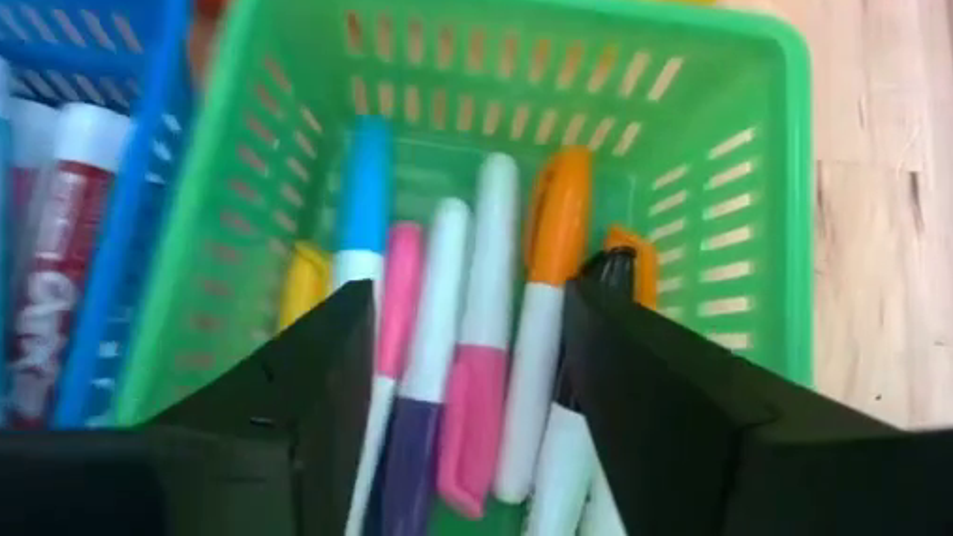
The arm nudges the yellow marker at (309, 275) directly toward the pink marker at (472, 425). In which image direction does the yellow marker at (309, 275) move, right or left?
right
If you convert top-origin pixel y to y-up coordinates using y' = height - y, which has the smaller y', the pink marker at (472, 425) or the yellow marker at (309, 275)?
the pink marker
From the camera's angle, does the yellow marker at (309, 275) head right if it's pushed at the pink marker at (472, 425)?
yes
